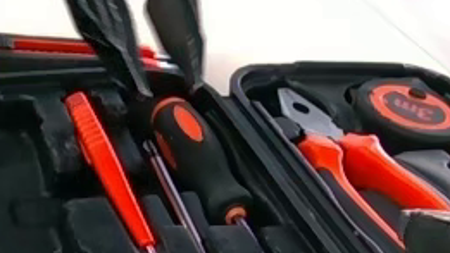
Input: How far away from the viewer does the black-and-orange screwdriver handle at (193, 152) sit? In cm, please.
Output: 29.2
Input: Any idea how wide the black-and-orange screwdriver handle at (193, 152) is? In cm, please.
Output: 2.3
